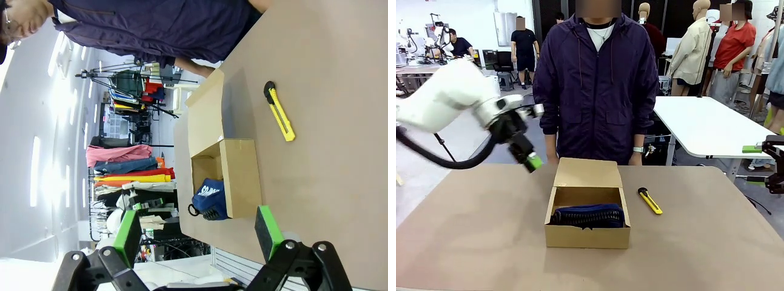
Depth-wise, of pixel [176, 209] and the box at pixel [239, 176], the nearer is the box at pixel [239, 176].
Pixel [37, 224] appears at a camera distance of 9 feet.
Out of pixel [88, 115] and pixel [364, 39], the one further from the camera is pixel [88, 115].
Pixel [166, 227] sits 8 feet from the camera.
